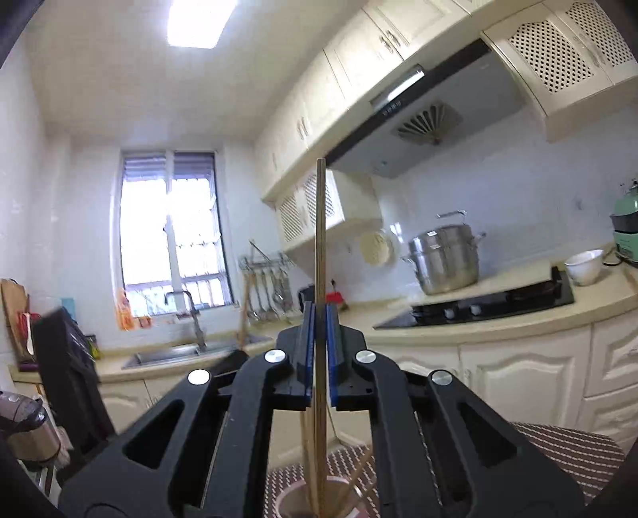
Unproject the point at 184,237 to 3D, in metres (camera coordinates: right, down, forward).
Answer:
(-1.033, -0.066, 1.661)

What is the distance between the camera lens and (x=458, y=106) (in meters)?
0.793

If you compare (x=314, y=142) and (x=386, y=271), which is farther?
(x=386, y=271)

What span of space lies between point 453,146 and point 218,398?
52.86 inches

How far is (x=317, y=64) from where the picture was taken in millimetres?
1192

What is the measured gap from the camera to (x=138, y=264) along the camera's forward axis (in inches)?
55.71

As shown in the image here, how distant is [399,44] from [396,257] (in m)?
1.172

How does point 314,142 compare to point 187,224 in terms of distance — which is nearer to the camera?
point 314,142

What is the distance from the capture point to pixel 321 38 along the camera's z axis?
1074 millimetres

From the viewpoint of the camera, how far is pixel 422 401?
2.54 inches

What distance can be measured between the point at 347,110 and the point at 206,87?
985 mm

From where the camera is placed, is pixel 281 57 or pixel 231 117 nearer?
pixel 281 57

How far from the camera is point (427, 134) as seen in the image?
3.088 feet

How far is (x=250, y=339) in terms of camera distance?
1.328 meters

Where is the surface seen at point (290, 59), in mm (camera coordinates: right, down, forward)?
(-186, -1166, 1204)

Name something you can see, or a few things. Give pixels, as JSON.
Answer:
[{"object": "brown dotted cloth", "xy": [566, 446]}, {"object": "cup", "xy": [290, 503]}]

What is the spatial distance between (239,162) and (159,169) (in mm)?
705

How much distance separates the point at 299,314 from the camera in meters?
1.614
